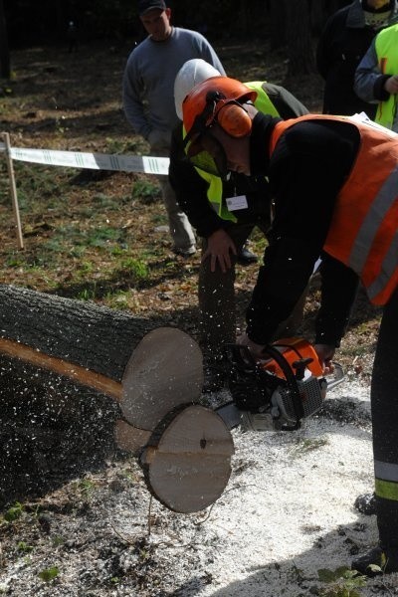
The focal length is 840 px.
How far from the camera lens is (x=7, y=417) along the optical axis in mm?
4562

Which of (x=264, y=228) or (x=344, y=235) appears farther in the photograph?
(x=264, y=228)

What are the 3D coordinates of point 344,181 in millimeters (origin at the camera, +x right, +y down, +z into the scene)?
(492, -395, 2822)

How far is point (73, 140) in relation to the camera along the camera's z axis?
11.4 m

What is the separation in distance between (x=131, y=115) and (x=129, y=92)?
0.20 meters

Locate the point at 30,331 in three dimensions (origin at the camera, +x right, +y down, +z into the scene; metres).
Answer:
(-0.83, 0.16, 4.12)

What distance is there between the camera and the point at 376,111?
5527 mm

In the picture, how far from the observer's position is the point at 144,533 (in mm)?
3576

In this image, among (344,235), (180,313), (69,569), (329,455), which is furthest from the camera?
(180,313)

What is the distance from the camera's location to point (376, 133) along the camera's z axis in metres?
2.88

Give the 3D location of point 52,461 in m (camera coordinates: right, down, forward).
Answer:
(-0.75, 0.83, 4.28)

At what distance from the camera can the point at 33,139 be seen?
1178cm

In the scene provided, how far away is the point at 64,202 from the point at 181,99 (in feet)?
15.7

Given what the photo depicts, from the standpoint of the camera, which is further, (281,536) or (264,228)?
(264,228)

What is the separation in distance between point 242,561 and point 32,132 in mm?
9885

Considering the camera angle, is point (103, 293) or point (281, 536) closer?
point (281, 536)

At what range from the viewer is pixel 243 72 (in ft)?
52.7

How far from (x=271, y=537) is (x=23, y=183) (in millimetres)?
6702

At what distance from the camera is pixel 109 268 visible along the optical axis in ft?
23.2

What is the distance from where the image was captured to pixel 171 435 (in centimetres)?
319

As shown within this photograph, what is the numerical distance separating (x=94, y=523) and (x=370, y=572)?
4.14 feet

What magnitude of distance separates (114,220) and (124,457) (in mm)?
4305

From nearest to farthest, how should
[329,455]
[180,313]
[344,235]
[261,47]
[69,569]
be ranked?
[344,235]
[69,569]
[329,455]
[180,313]
[261,47]
